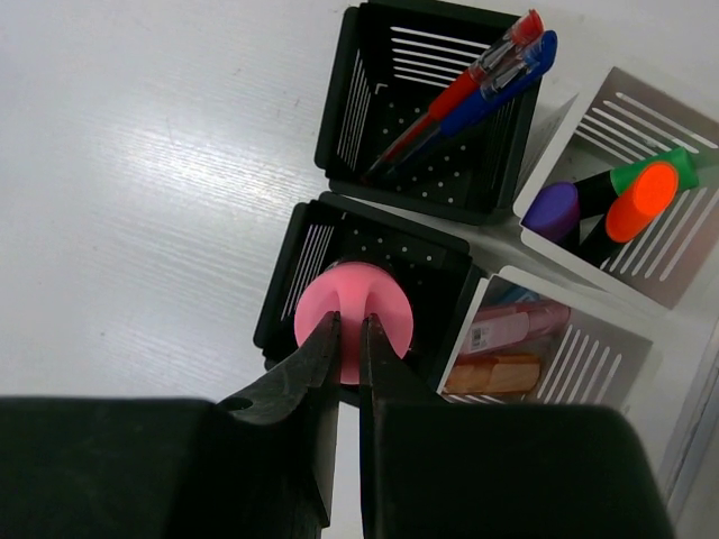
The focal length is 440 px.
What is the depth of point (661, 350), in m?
0.181
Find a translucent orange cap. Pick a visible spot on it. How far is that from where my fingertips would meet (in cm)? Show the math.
Where the fingertips would meet: at (351, 323), depth ≈ 14.9 cm
Translucent orange cap: at (647, 197), depth ≈ 18.3 cm
Ahead = object depth - fingertip depth = 18.3 - 14.9 = 3.4 cm
Right of the fingertips ≈ 12.2 cm
Down from the fingertips ≈ -4.8 cm
Total distance = √(ahead² + right² + down²) = √(3.4² + 12.2² + (-4.8)²) = 13.5 cm
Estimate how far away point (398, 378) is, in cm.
8.9
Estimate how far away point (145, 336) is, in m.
0.316
